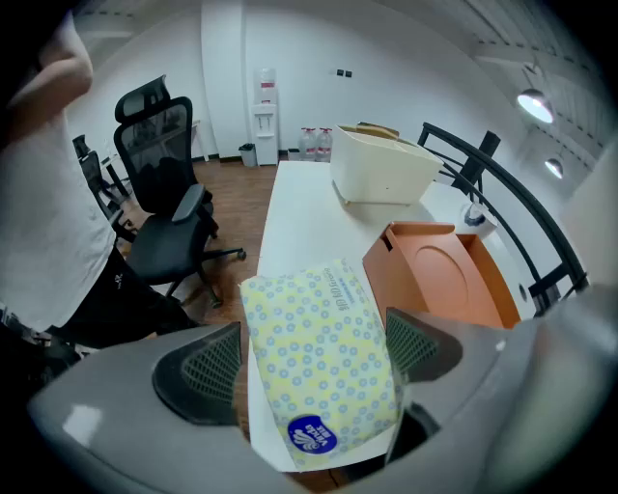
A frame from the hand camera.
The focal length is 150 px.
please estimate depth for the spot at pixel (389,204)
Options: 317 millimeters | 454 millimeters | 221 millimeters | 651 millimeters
317 millimeters
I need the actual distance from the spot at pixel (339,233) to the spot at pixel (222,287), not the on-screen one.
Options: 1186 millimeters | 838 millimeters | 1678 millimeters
838 millimeters
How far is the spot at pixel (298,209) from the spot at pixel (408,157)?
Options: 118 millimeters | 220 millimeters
220 millimeters
